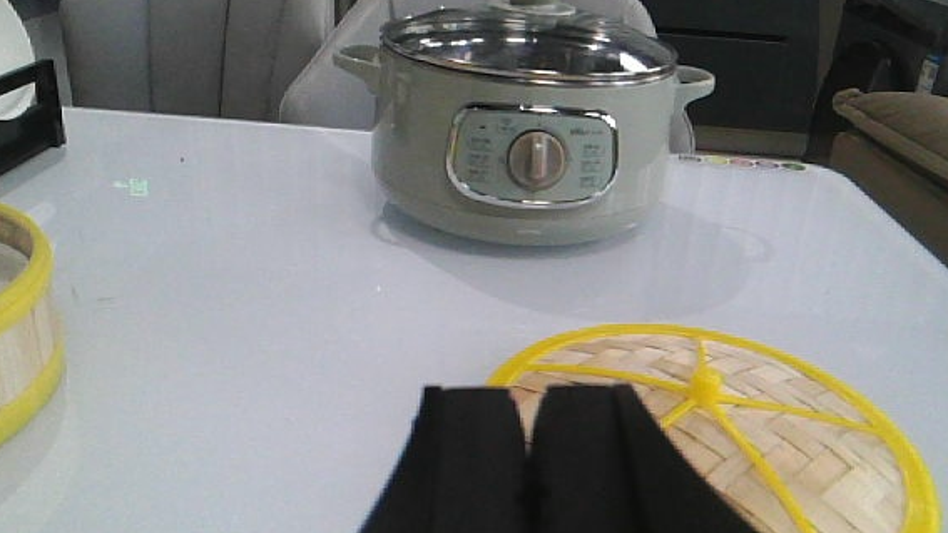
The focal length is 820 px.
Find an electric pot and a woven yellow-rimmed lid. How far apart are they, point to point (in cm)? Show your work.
Electric pot: at (522, 131), depth: about 56.3 cm
Woven yellow-rimmed lid: at (798, 451), depth: about 37.8 cm
Difference in the image plane: about 20.9 cm
Depth difference = 56.3 - 37.8 = 18.5 cm
Distance = sqrt(difference in the image plane^2 + depth difference^2) = sqrt(20.9^2 + 18.5^2) = 27.9 cm
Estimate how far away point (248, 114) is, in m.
1.513
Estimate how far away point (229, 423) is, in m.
0.414
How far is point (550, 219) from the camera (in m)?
0.591
